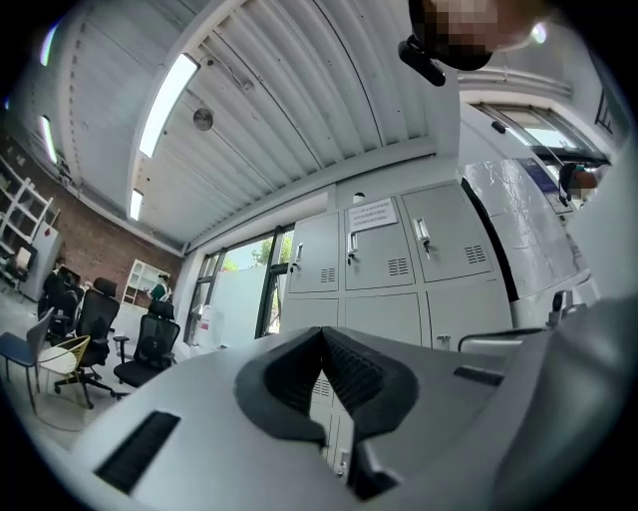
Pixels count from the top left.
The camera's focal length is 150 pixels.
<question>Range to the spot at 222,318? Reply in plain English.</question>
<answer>I'd estimate 1.31 m.</answer>
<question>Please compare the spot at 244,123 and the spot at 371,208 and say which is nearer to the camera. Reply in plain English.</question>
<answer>The spot at 371,208 is closer.</answer>
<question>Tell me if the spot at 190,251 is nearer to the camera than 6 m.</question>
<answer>Yep.</answer>
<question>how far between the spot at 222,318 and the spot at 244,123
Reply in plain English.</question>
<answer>About 1.98 m.</answer>
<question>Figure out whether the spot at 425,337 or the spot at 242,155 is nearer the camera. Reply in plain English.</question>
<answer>The spot at 425,337 sits closer.</answer>
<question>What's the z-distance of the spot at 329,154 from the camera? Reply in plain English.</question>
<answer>I'd say 1.45 m.</answer>
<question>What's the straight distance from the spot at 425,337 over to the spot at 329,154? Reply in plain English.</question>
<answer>1.74 m</answer>
